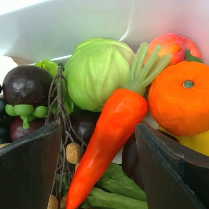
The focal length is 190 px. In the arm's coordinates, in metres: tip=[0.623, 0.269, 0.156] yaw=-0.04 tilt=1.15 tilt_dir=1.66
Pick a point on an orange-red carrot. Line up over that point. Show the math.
Orange-red carrot: at (109, 130)
Spot straight below the gripper: (110, 132)
Error right in the image ≈ -0.001 m
Error up in the image ≈ 0.002 m
Image right, in the arm's axes = (cos(yaw), sin(yaw)) = (cos(-0.04), sin(-0.04)) = (0.999, -0.040)
Image up, in the arm's axes = (-sin(yaw), cos(yaw)) = (0.040, 0.999)
Move = error right × image right + error up × image up = -0.001 × (0.999, -0.040) + 0.002 × (0.040, 0.999) = (-0.001, 0.002) m
Goal = tip + move = (0.623, 0.269) + (-0.001, 0.002) = (0.622, 0.271) m
Distance to move = √((-0.001)² + 0.002²) = 0.002 m
Lined up before moving (within 0.02 m)? 0.002 < 0.02, so yes
